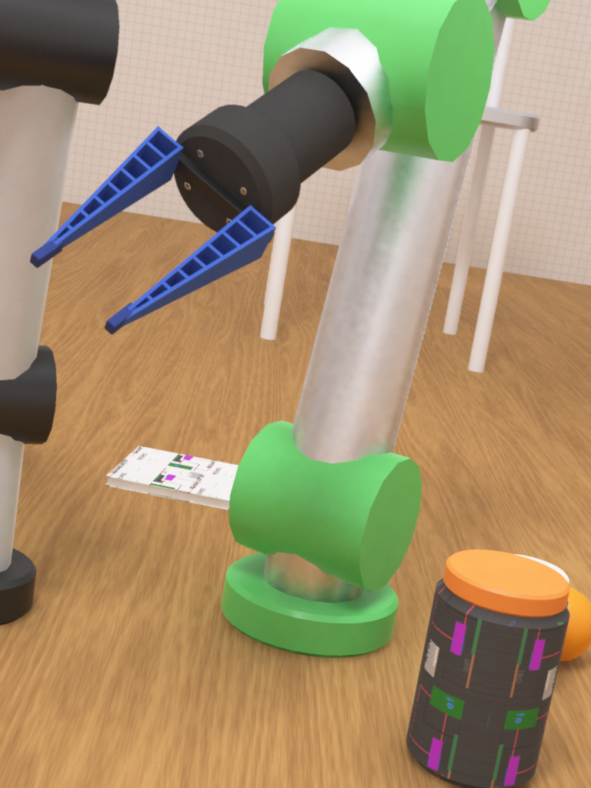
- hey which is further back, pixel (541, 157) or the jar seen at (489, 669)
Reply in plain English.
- Pixel (541, 157), I'd say.
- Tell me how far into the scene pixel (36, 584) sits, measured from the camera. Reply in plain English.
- It's 103.9 cm away.
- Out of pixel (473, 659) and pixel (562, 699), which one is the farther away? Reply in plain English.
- Pixel (562, 699) is the farther one.
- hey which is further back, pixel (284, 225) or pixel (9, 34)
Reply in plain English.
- Pixel (284, 225) is the more distant one.
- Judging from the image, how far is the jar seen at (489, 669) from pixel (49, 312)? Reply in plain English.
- Looks like 151.5 cm.
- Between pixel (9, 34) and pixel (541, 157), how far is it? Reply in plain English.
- Just about 336.2 cm.
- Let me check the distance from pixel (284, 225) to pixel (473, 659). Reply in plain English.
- roughly 149.3 cm
